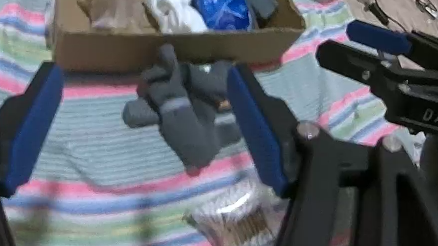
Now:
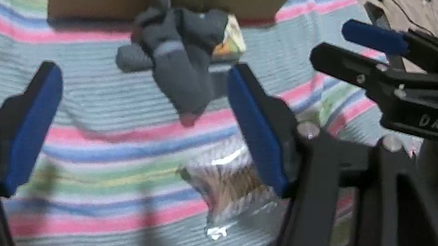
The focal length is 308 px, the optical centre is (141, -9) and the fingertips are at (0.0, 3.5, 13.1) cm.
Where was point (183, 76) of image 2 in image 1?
[189, 131]
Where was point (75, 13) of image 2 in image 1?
[80, 68]
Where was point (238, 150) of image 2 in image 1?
[242, 197]
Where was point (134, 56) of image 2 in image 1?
[141, 112]
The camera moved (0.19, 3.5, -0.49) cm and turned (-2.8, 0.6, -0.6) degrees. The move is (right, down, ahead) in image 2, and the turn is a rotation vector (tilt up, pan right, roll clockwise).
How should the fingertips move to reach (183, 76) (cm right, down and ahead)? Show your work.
Match in image 1: (189, 131)
Lens distortion: too large to triangulate
Depth: about 24.0 cm
Right of the camera: about 3.3 cm
Down from the camera: about 6.8 cm
Offset = (right, down, depth) - fingertips = (3.3, 6.8, 24.0) - (0.0, 3.5, 13.1) = (3.3, 3.3, 10.9) cm
Between the fingers? no
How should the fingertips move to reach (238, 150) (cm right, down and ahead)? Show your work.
Match in image 1: (242, 197)
Lens distortion: too large to triangulate
Depth: about 22.3 cm
Right of the camera: about 8.1 cm
Down from the camera: about 13.2 cm
Offset = (right, down, depth) - fingertips = (8.1, 13.2, 22.3) - (0.0, 3.5, 13.1) = (8.1, 9.7, 9.2) cm
Between the fingers? no
